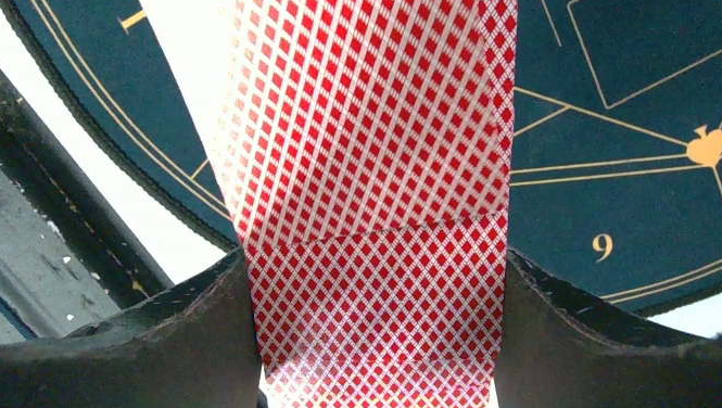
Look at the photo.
From the camera, how far is the surface at x=381, y=237 in millimetres? A rough figure will do. Tell me briefly. 109 millimeters.
I need the actual distance from the surface at x=290, y=180 to the surface at x=381, y=237, not the on-screen one. [millimetres] A rough figure will do. Tell me briefly. That's roughly 25 millimeters.
what is distance of the surface at x=290, y=180 to the camera
[millimetres] A rough figure will do. Tell me briefly. 105 millimeters.
depth of the surface at x=49, y=292
[millimetres] A rough figure will do. Tell me briefly. I'd say 287 millimeters.
Could you figure out which of the surface at x=215, y=7 and the surface at x=114, y=91 is farther away? Tell me briefly. The surface at x=114, y=91 is further.
Which one is less deep in the scene, the surface at x=39, y=213 or the surface at x=628, y=13? Tell me briefly. The surface at x=628, y=13 is the nearer one.
